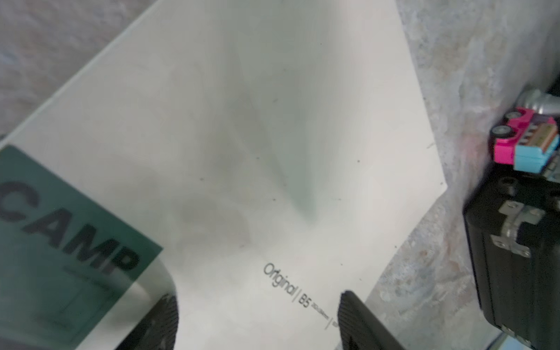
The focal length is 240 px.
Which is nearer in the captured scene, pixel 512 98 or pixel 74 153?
pixel 74 153

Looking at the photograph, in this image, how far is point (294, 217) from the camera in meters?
0.123

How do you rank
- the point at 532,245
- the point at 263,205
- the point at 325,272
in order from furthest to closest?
the point at 532,245
the point at 325,272
the point at 263,205

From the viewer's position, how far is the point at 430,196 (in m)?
0.193

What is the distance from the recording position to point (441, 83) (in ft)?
0.552

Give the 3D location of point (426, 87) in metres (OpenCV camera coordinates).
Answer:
(0.093, -0.053, 0.159)

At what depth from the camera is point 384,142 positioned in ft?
0.483

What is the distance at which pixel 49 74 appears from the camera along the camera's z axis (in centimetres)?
6.1

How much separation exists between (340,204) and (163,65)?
10.9 centimetres

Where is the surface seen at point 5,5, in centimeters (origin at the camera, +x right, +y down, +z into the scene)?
(-7.2, -4.2, 5.3)

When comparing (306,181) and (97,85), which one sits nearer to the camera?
(97,85)

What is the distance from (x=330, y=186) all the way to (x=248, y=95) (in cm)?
6.5

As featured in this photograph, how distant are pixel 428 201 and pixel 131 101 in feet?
0.673

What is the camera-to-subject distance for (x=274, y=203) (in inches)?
4.50

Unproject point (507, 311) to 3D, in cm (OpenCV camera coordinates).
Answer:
(23.7, 13.3, 27.8)

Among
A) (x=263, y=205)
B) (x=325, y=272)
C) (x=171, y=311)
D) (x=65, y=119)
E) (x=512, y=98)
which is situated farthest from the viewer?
(x=512, y=98)

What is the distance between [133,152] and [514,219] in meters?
0.262

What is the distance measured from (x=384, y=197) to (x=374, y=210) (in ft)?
0.036

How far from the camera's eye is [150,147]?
79mm

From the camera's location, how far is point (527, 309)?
250 millimetres

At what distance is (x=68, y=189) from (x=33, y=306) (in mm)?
39

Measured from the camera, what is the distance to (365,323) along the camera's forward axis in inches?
3.09
